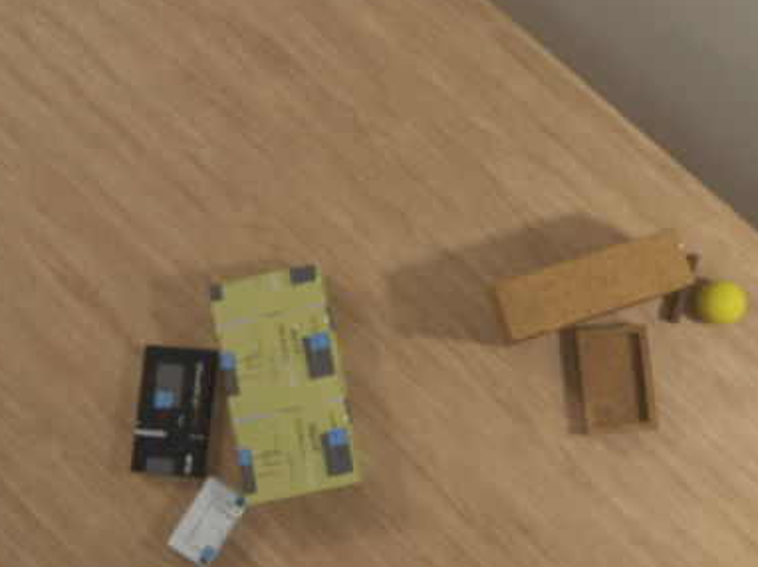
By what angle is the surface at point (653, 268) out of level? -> 0 deg
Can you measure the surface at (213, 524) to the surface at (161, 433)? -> 98 mm
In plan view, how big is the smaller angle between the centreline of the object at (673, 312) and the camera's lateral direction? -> 70 deg
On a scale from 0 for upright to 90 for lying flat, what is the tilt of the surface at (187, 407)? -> 90 deg
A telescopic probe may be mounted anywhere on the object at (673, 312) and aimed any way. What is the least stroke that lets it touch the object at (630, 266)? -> 7 mm
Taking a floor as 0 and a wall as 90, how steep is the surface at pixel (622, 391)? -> 0 deg
